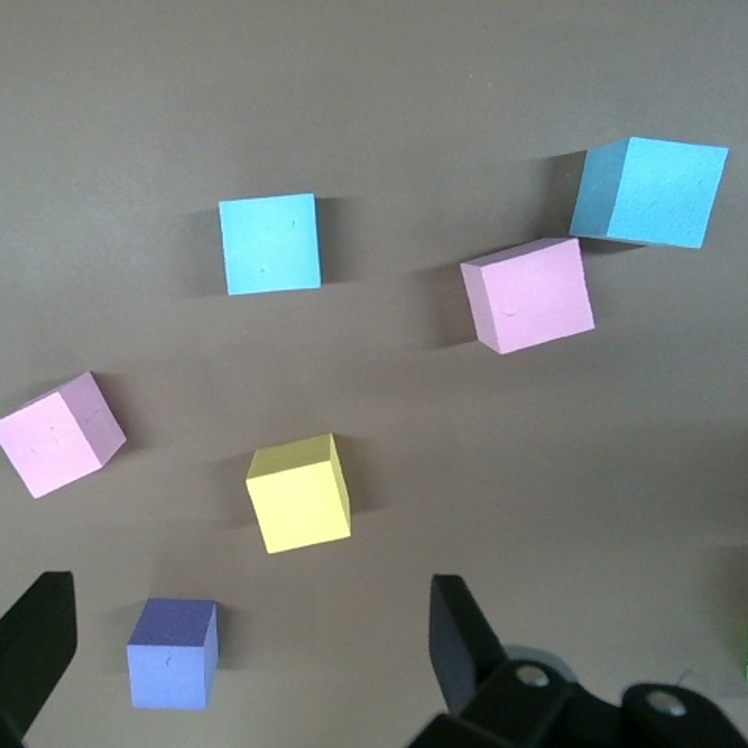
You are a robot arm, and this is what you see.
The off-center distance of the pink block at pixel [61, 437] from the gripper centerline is 152mm to the left.
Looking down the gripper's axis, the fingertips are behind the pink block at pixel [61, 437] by 264mm.
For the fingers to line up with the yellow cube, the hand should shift 15mm to the right.
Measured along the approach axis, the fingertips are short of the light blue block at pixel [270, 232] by 234mm.
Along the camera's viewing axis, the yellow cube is 425mm out.
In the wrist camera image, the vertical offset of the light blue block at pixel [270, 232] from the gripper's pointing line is 136mm up.
